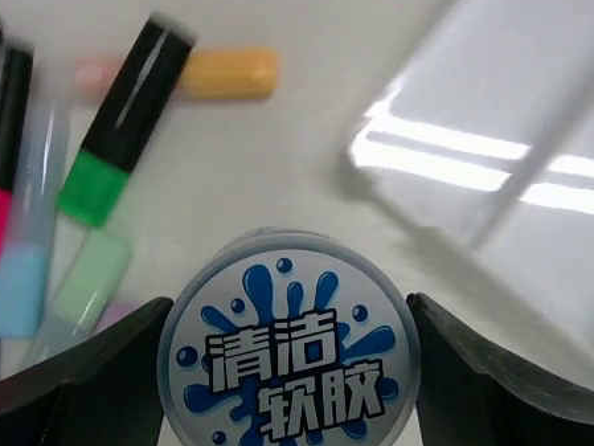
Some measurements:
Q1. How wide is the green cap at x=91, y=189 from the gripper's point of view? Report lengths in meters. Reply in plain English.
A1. About 0.026 m across.

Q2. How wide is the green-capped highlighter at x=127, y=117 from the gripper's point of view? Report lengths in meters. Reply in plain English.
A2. About 0.026 m across.

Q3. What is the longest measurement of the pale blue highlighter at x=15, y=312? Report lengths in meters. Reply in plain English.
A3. close to 0.117 m

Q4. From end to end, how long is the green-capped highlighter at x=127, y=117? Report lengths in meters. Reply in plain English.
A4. Roughly 0.102 m at its longest.

